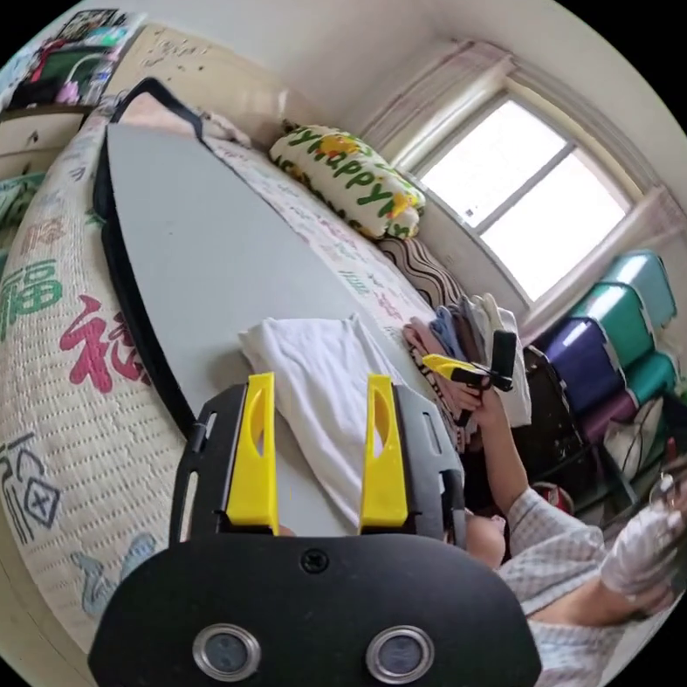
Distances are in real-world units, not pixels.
Going straight from point (162,507) to point (520,408) covers 78.0 centimeters.
Point (230,340) lies at roughly 22.1 centimeters from the camera.
Taking point (162,507) as the reference, point (520,408) is farther away by 47.7 centimeters.
Point (367,552) lies at roughly 4.3 centimeters from the camera.
The camera is separated from point (229,158) by 77.8 centimeters.
Along the camera's viewing axis, point (409,278) is 134.1 centimeters out.
The estimated distance from point (409,278) to point (230,340) is 127.4 centimeters.
